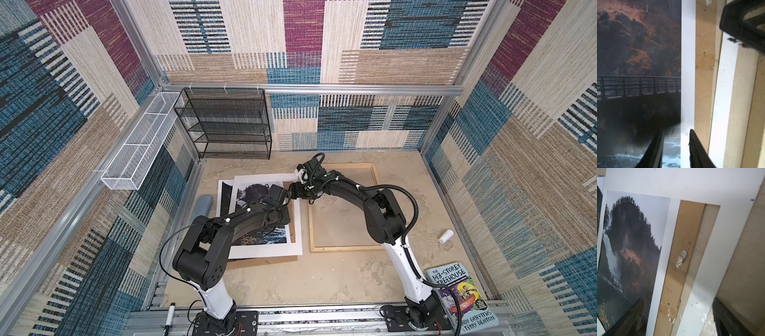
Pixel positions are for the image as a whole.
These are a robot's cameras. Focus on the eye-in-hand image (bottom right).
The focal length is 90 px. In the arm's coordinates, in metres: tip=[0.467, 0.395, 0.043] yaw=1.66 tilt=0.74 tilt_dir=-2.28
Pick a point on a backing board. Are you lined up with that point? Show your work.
Backing board: pixel (679, 240)
Where the gripper would land if lowered straight down: (687, 296)
Offset right in the picture ≈ -0.008 m
Offset up in the picture ≈ 0.063 m
Picture right, in the arm's axes = (cos(yaw), sin(yaw)) = (cos(1.66), sin(1.66)) = (-0.089, 0.996)
Picture up, in the arm's axes = (-sin(yaw), cos(yaw)) = (-0.996, -0.089)
Move = offset right * picture right + offset up * picture up = -0.008 * (-0.089, 0.996) + 0.063 * (-0.996, -0.089) = (-0.062, -0.014) m
Goal = tip + move = (0.467, 0.395) + (-0.062, -0.014) = (0.405, 0.381) m
Distance to move = sqrt((-0.062)^2 + (-0.014)^2) = 0.064 m
Lined up (within 0.02 m)? 0.064 >= 0.02, so no
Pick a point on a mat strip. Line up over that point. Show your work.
Mat strip: pixel (705, 270)
Where the gripper would land if lowered straight down: (687, 296)
Offset right in the picture ≈ 0.023 m
Offset up in the picture ≈ 0.032 m
Picture right, in the arm's axes = (cos(yaw), sin(yaw)) = (cos(1.66), sin(1.66)) = (-0.089, 0.996)
Picture up, in the arm's axes = (-sin(yaw), cos(yaw)) = (-0.996, -0.089)
Move = offset right * picture right + offset up * picture up = 0.023 * (-0.089, 0.996) + 0.032 * (-0.996, -0.089) = (-0.034, 0.020) m
Goal = tip + move = (0.467, 0.395) + (-0.034, 0.020) = (0.433, 0.415) m
Distance to move = sqrt((-0.034)^2 + 0.020^2) = 0.039 m
Lined up to begin with (within 0.02 m)? 0.039 >= 0.02, so no
